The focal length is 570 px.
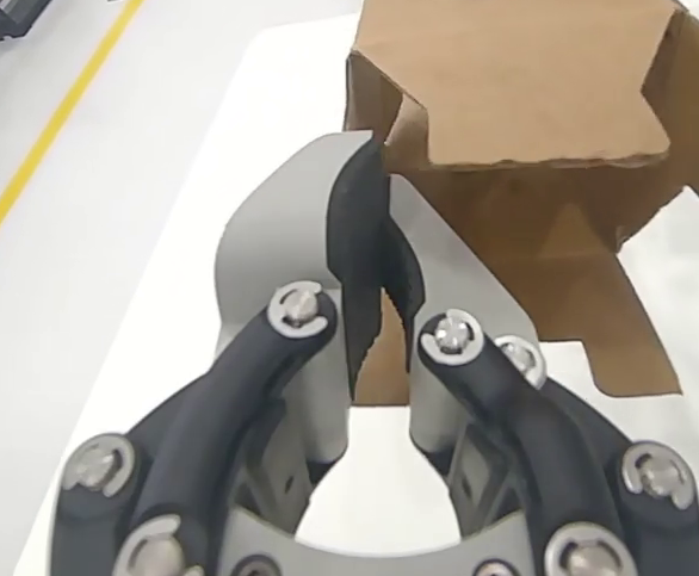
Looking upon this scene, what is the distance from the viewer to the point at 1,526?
4.603 ft

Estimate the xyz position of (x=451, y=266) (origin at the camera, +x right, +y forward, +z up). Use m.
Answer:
(0.019, 0.104, 0.004)

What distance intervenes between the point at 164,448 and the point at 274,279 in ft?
0.105

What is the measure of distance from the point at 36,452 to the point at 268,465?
1593mm

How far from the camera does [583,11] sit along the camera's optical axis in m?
0.129

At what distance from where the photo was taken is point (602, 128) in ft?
0.330

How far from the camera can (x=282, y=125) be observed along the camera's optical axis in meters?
0.598

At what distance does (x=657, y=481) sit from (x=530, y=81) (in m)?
0.079

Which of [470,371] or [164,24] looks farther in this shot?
[164,24]

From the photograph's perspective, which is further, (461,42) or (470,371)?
(461,42)

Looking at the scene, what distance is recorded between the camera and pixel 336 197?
0.104 m

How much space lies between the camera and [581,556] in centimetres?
6.5

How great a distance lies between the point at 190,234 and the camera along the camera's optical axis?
0.583 m

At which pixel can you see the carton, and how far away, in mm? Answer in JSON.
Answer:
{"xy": [517, 86], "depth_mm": 115}

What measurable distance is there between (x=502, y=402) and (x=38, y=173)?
2.213 m

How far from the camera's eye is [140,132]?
1.840 metres

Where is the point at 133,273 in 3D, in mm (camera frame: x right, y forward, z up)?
(-588, 1584, 40)

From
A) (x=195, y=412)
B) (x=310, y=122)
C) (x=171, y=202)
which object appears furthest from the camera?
(x=171, y=202)
